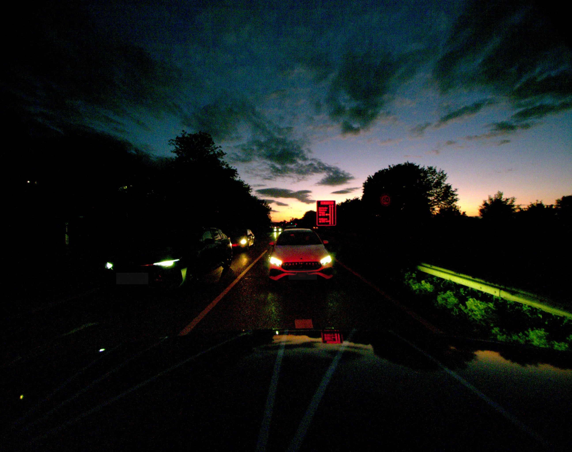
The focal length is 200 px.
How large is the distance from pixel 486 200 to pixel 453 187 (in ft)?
23.5

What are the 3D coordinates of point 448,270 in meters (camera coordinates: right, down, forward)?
(3.51, 0.91, 4.37)

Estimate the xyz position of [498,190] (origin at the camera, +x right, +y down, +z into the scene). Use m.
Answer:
(30.59, -5.45, 29.05)

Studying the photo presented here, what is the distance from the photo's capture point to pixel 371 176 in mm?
37964

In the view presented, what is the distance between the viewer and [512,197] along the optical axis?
93.1 ft

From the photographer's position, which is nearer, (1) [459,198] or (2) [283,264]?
(2) [283,264]

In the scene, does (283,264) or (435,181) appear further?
(435,181)

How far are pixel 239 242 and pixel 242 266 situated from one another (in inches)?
184

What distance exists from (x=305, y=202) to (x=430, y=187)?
18.2 m

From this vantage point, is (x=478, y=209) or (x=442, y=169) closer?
(x=442, y=169)

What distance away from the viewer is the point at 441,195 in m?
31.5

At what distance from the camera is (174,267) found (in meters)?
4.33

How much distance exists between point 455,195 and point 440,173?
382 cm

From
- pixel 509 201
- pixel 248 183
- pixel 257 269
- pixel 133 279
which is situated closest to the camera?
pixel 133 279

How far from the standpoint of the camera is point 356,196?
56941mm

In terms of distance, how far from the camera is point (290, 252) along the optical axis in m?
5.87

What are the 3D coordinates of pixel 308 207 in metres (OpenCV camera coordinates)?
(2.77, -2.77, 26.36)

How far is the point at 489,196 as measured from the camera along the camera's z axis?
29.0m

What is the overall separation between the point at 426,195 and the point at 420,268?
28873 mm

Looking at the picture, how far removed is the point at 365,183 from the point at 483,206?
17865mm

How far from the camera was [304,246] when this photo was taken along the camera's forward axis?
22.3 feet

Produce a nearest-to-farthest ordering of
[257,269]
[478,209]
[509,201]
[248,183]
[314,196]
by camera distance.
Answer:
1. [257,269]
2. [314,196]
3. [509,201]
4. [478,209]
5. [248,183]

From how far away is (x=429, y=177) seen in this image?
2892 cm
